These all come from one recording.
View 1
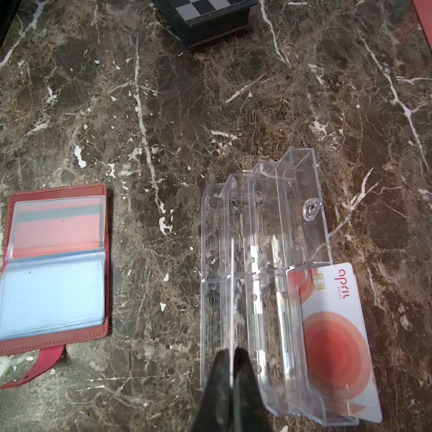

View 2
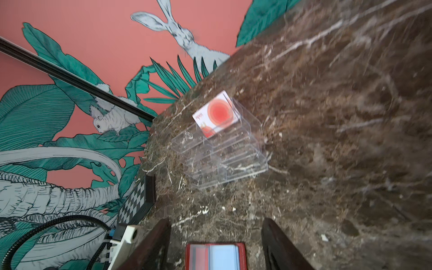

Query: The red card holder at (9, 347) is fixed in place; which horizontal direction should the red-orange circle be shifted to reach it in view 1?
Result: left
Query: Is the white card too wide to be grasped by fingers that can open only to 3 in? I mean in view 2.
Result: No
